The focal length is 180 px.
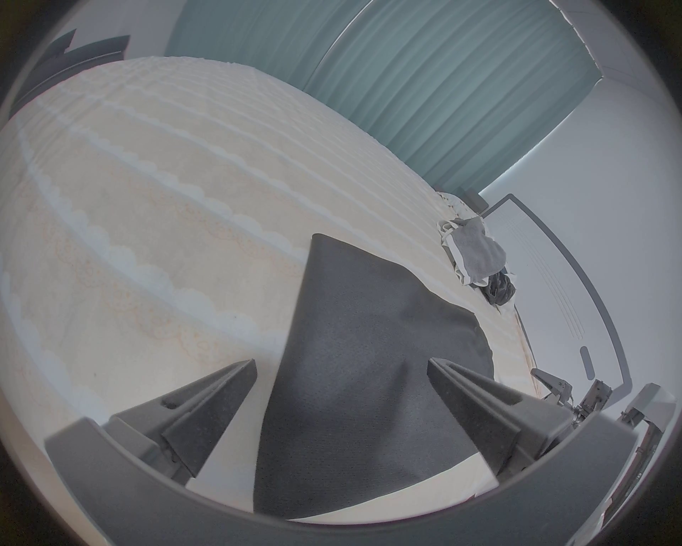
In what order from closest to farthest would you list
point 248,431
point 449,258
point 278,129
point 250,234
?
point 248,431 → point 250,234 → point 278,129 → point 449,258

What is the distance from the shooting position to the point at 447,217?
0.758 metres

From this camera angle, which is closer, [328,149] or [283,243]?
[283,243]

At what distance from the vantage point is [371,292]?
15.6 centimetres

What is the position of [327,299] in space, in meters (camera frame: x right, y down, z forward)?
(-0.009, 0.019, 0.133)

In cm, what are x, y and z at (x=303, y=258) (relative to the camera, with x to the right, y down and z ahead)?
(-3.0, -1.2, 15.2)

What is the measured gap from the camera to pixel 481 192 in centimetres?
137.3

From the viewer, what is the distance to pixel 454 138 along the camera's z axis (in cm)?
112.6

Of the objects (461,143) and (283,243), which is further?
(461,143)

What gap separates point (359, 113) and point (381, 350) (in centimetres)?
160.9

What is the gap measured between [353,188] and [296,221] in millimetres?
166

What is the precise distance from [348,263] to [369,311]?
4.6 centimetres

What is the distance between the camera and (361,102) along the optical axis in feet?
3.481

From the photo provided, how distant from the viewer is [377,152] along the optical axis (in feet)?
2.262

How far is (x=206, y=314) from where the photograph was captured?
89 millimetres

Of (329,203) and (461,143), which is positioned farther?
(461,143)

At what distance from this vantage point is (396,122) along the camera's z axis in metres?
1.129

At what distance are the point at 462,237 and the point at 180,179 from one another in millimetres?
552

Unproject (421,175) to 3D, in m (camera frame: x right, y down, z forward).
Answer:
(0.725, -0.858, 1.436)

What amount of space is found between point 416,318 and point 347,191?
0.208 metres

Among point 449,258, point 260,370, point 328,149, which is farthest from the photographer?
point 449,258

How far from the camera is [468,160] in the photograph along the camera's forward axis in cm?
123.9

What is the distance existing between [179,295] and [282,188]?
150mm
